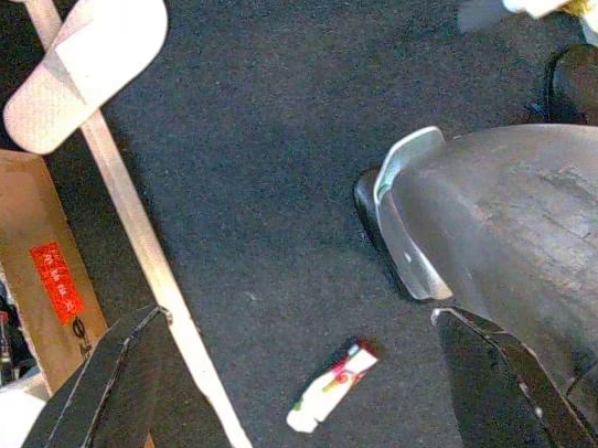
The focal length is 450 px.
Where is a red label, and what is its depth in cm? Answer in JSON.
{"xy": [51, 265], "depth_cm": 52.2}
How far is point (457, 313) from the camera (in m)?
0.100
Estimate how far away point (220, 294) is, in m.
0.622
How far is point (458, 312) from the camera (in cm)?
10.0
